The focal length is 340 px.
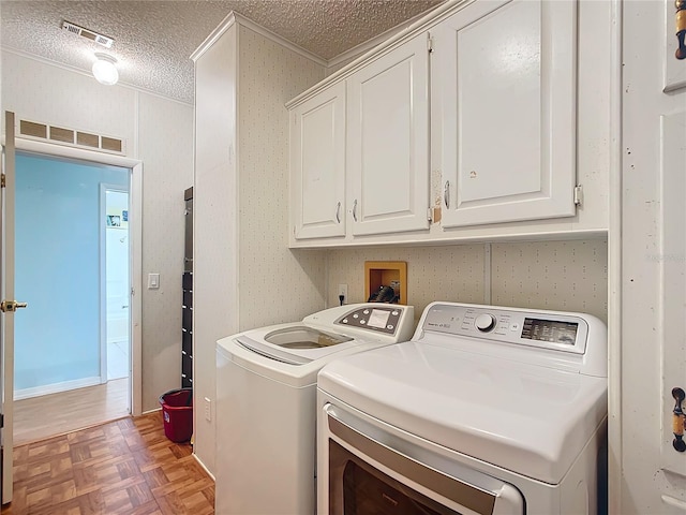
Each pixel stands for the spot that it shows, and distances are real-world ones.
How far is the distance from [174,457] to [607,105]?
2.75 meters

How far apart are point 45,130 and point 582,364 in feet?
10.8

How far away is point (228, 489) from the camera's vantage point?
1.42 m

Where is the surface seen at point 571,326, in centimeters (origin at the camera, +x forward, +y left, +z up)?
(102, -70, -21)

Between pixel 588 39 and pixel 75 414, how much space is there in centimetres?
387

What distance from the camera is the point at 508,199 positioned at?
3.37 feet

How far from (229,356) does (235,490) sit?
537 millimetres

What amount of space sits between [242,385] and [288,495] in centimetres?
41

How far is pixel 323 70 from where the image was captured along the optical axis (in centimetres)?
216

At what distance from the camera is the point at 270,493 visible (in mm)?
1155

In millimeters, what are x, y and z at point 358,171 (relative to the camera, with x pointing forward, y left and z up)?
(1530, -71, 394)

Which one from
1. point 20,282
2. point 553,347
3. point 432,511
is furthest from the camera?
point 20,282

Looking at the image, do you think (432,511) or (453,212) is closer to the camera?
(432,511)

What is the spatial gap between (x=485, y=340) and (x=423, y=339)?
0.24 m

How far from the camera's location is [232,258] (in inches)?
69.6

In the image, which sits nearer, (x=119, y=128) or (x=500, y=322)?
(x=500, y=322)

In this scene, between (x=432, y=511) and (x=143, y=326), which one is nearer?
(x=432, y=511)

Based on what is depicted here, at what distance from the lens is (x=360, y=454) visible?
0.88 meters

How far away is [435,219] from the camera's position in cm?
124

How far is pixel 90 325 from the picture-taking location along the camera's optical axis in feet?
11.6

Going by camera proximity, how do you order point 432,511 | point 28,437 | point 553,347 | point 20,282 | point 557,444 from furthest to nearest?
point 20,282 > point 28,437 > point 553,347 > point 432,511 > point 557,444

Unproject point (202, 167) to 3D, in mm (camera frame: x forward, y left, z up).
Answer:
(2072, 871, 553)

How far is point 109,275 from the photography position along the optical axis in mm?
5051
